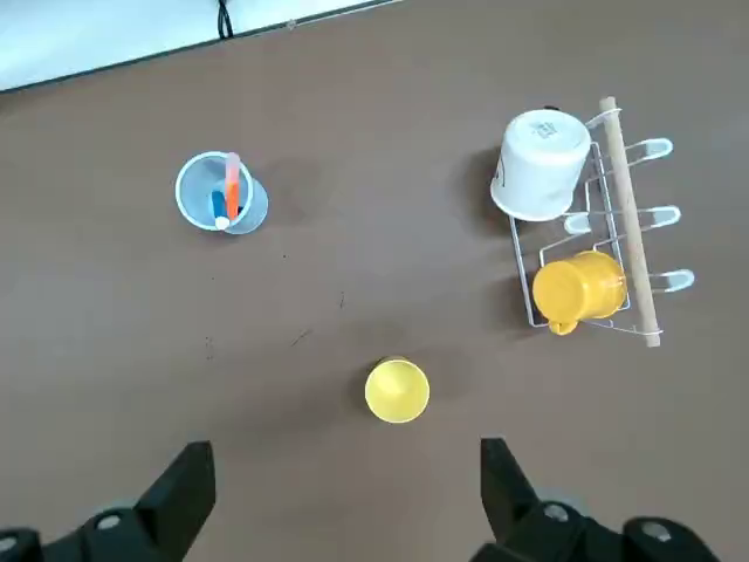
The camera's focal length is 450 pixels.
Operator: Turning the camera which way, left or right, would fail to move the yellow IKEA cup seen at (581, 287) toward the centre of the frame?
Robot: left
Operator: If y grows downward from the top of the photo, does the white mug have a bigger y than the yellow IKEA cup?
Robot: no
